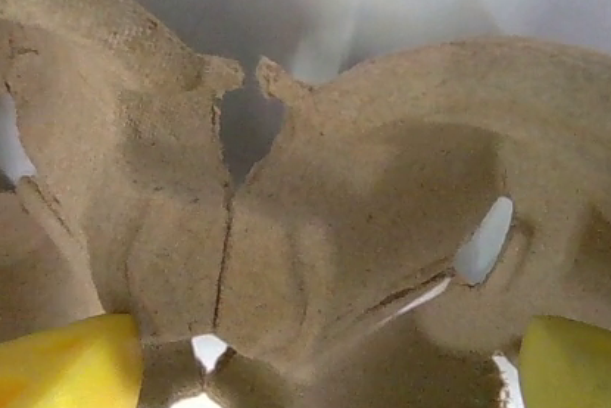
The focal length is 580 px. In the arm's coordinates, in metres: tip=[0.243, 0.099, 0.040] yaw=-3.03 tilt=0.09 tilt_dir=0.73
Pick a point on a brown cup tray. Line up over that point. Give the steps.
Brown cup tray: at (327, 227)
Spot straight below the gripper: (332, 345)
Error right in the picture ≈ -0.002 m
Error up in the picture ≈ 0.021 m
Picture right, in the arm's axes = (cos(yaw), sin(yaw)) = (cos(-3.03), sin(-3.03)) = (-0.994, -0.111)
Picture up, in the arm's axes = (-sin(yaw), cos(yaw)) = (0.111, -0.994)
Move = error right · picture right + error up · picture up = -0.002 · (-0.994, -0.111) + 0.021 · (0.111, -0.994) = (0.004, -0.021) m
New position = tip + move = (0.243, 0.099) + (0.004, -0.021) = (0.247, 0.078) m
Length of the move = √(0.004² + (-0.021)²) = 0.021 m
Already lined up (within 0.02 m)? 0.021 ≥ 0.02, so no
